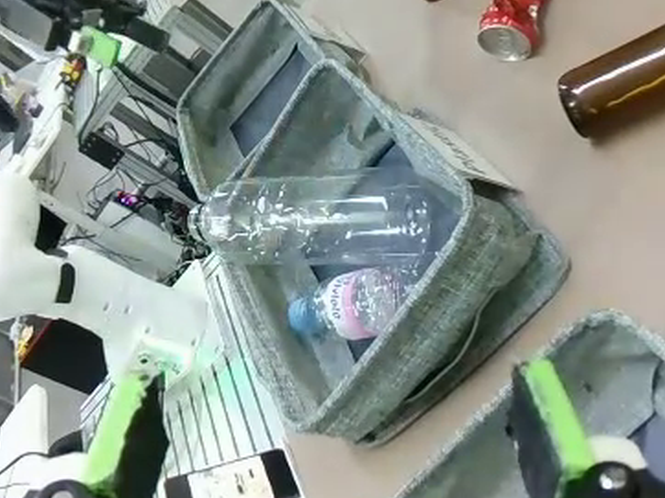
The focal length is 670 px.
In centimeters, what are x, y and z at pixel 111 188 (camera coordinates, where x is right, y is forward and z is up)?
(-88.1, 252.6, 23.2)

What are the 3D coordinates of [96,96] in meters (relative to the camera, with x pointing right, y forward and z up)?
(-0.824, 2.161, 0.521)

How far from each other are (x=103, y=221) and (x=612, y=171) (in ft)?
7.878

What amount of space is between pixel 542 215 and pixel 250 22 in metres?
0.564

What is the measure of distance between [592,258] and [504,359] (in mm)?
96

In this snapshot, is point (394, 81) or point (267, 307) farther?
point (394, 81)

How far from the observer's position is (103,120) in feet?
7.252

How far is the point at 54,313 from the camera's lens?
3.058 ft

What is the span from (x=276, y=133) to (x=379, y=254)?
0.155 metres

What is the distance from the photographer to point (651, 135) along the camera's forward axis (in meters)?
0.448

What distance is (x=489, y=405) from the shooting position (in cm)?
35.6

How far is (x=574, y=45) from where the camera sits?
1.780 ft

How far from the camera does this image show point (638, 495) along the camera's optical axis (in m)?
0.098

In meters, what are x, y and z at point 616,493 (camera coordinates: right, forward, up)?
(0.045, 0.095, -0.040)

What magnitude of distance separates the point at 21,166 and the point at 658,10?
249.2cm

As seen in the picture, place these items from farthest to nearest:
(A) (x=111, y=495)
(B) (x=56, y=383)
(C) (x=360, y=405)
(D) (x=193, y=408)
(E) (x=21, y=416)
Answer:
(B) (x=56, y=383) → (E) (x=21, y=416) → (D) (x=193, y=408) → (C) (x=360, y=405) → (A) (x=111, y=495)

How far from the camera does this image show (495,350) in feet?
1.551

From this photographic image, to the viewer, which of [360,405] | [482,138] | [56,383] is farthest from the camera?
[56,383]

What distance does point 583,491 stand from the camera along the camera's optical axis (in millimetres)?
97

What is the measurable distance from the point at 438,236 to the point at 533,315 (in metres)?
0.132

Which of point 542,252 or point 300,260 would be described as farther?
point 300,260

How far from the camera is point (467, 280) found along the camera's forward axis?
1.379 feet
